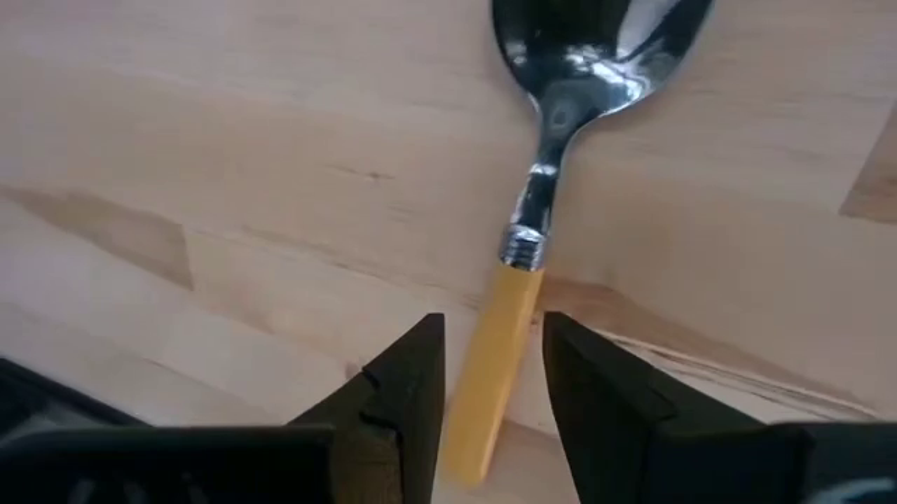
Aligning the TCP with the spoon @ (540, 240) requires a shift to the right.
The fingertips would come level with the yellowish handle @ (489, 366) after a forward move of 2.0 centimetres.
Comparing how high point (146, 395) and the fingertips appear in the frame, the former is lower.
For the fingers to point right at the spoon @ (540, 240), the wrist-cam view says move up.
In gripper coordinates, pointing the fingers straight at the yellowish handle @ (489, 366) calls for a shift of 0.1 centimetres to the left and 2.4 centimetres down.
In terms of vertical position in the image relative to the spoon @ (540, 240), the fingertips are further down.
